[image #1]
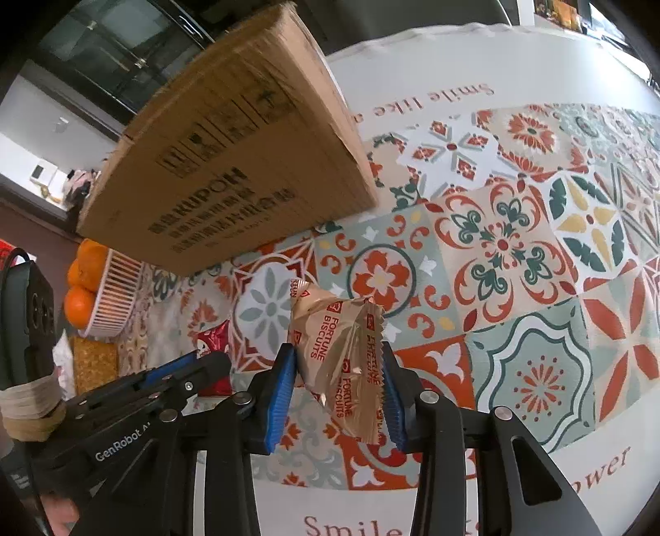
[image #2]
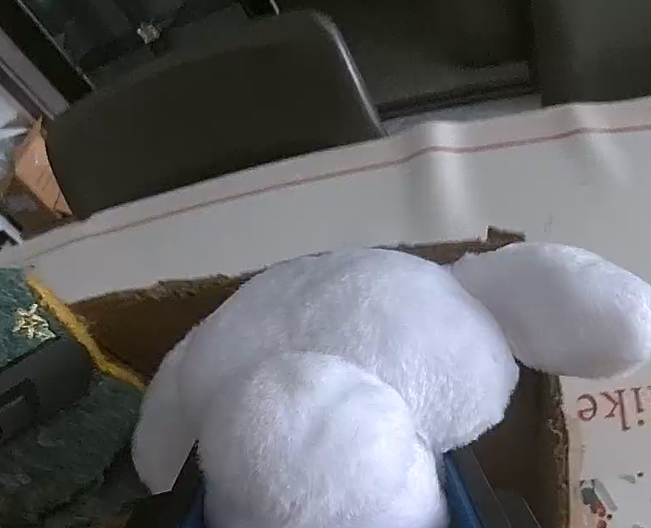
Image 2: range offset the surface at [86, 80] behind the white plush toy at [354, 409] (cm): 138.5
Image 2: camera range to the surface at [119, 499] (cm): 14.1
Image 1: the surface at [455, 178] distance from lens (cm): 17.1
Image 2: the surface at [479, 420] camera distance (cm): 9.5
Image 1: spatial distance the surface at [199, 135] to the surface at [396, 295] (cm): 15.3
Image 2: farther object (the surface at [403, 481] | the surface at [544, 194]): surface at [544, 194]
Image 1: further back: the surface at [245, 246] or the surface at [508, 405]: surface at [245, 246]
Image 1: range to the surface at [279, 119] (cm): 10.2
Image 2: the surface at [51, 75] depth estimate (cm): 141.4
